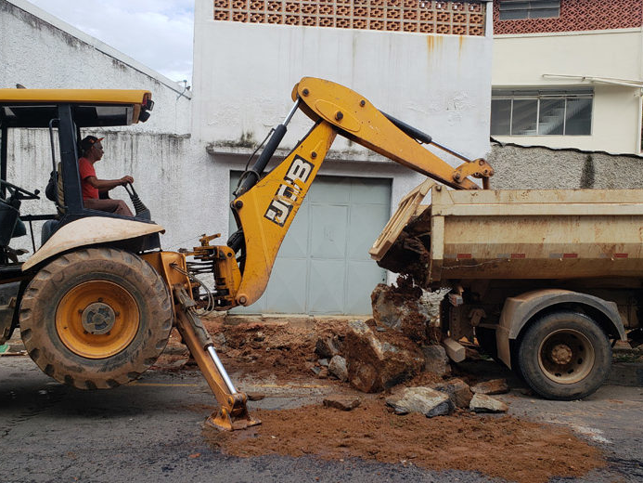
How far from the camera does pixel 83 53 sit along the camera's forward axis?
458 inches

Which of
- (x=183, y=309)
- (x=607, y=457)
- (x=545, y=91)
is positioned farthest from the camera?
(x=545, y=91)

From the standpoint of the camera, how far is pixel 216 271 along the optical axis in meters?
5.35

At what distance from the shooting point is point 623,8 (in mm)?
16425

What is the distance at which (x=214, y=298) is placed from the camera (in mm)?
5396

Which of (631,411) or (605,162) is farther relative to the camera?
(605,162)

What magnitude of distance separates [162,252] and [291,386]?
193cm

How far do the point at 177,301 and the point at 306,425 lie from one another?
4.78 ft

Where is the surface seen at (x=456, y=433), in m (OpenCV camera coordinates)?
(0.99, 1.41, 4.39)

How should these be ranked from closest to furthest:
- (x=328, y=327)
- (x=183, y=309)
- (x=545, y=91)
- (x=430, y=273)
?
1. (x=183, y=309)
2. (x=430, y=273)
3. (x=328, y=327)
4. (x=545, y=91)

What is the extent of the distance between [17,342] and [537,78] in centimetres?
1500

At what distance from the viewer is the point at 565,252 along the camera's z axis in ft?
18.4

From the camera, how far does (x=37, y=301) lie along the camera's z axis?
4464 mm

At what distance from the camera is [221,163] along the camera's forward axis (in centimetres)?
926

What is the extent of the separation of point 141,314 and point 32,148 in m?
5.40

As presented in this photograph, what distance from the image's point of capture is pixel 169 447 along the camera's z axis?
13.4 feet

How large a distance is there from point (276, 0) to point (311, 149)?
15.5 feet

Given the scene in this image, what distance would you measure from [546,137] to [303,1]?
10.3m

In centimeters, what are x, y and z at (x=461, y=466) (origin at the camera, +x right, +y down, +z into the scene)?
(89, 142, 379)

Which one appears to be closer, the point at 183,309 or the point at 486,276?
the point at 183,309

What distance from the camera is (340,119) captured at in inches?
221

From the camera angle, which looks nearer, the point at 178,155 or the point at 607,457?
the point at 607,457

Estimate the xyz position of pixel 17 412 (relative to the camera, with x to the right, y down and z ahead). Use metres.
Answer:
(-2.50, 1.40, 4.90)
